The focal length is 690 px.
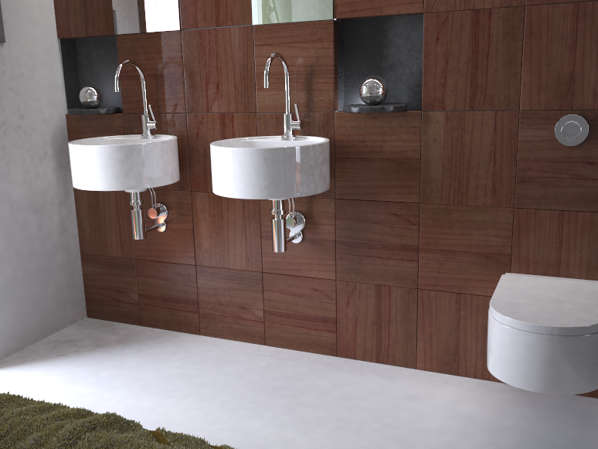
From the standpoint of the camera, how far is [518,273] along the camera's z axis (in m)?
2.35

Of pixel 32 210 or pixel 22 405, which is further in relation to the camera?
pixel 32 210

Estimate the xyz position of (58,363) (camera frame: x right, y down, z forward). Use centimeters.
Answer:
(-96, 56, 268)

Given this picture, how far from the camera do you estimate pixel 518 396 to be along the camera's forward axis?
7.73 ft

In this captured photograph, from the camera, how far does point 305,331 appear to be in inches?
108

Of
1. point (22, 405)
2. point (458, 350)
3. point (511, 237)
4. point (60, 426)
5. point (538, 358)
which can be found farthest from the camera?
point (458, 350)

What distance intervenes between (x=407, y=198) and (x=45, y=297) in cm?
162

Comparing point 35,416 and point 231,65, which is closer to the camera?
point 35,416

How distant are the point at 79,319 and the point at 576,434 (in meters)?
2.15

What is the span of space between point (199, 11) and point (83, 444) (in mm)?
1916

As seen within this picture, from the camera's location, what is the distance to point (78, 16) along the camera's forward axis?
9.37ft

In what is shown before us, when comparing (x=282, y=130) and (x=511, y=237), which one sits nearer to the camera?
(x=511, y=237)

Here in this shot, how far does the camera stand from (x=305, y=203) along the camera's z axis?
2.62 meters

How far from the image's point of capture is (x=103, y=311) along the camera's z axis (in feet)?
10.3

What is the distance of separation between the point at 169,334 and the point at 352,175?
111cm

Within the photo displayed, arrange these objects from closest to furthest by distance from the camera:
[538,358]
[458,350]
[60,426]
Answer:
[60,426], [538,358], [458,350]

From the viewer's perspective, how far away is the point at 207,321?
9.58 feet

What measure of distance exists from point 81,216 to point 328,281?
1.21 meters

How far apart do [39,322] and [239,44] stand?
4.79 feet

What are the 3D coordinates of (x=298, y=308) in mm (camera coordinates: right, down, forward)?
(-2, 336, 2727)

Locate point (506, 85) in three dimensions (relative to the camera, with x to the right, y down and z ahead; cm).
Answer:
(66, -44, 225)

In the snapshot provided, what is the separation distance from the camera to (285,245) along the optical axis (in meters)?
2.51

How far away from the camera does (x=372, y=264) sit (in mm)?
2561
